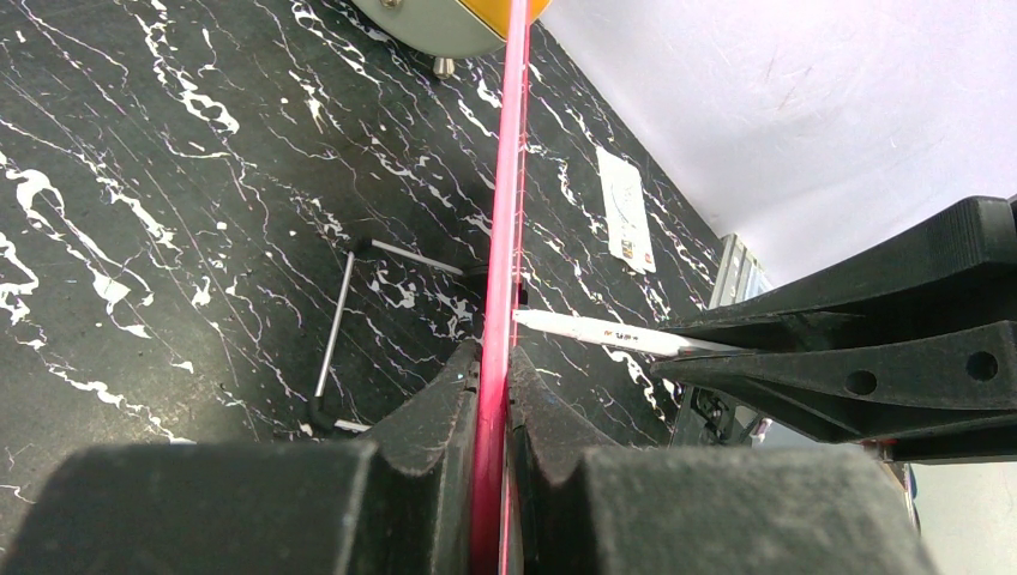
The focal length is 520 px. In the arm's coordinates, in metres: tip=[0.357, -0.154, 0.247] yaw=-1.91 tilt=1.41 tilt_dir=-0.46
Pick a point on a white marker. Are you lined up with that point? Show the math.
White marker: at (591, 330)
Going straight down, the gripper lands at: (260, 467)
Offset right in the image ≈ 0.065 m
Offset up in the image ≈ 0.032 m
Image right, in the arm's axes = (cos(yaw), sin(yaw)) = (cos(-1.91), sin(-1.91)) = (-0.333, -0.943)
Image up, in the arm's axes = (-sin(yaw), cos(yaw)) = (0.943, -0.333)
Move = offset right × image right + offset up × image up = 0.065 × (-0.333, -0.943) + 0.032 × (0.943, -0.333) = (0.009, -0.072) m
Target = tip + move = (0.357, -0.154) + (0.009, -0.072) = (0.366, -0.226) m
Distance to move = √(0.009² + (-0.072)²) = 0.073 m
Lined up (within 0.02 m)? 0.073 ≥ 0.02, so no
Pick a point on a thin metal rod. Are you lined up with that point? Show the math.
Thin metal rod: at (390, 248)
Going straight down, the gripper lands at: (260, 467)
Offset right in the image ≈ 0.066 m
Offset up in the image ≈ 0.185 m
Image right, in the arm's axes = (cos(yaw), sin(yaw)) = (cos(-1.91), sin(-1.91)) = (-0.333, -0.943)
Image up, in the arm's axes = (-sin(yaw), cos(yaw)) = (0.943, -0.333)
Move = offset right × image right + offset up × image up = 0.066 × (-0.333, -0.943) + 0.185 × (0.943, -0.333) = (0.152, -0.124) m
Target = tip + move = (0.357, -0.154) + (0.152, -0.124) = (0.509, -0.278) m
Distance to move = √(0.152² + (-0.124)²) = 0.196 m
Lined up (within 0.02 m)? 0.196 ≥ 0.02, so no
